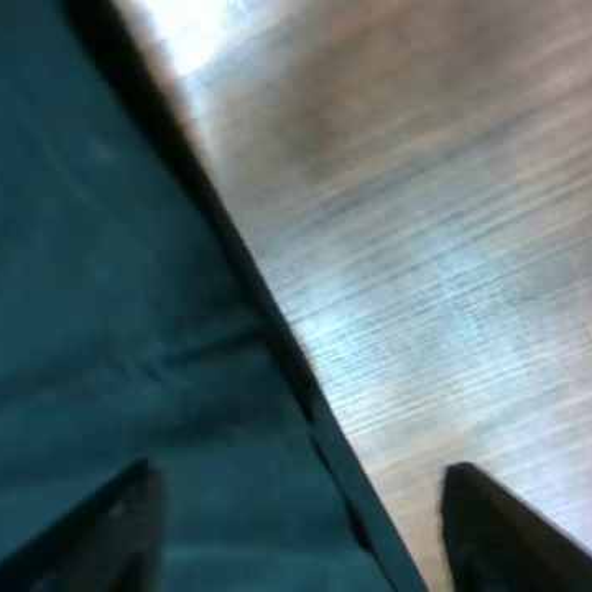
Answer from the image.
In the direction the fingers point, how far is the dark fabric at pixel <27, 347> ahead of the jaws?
about 6.7 cm
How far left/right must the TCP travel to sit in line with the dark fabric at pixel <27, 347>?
left 8.3 cm
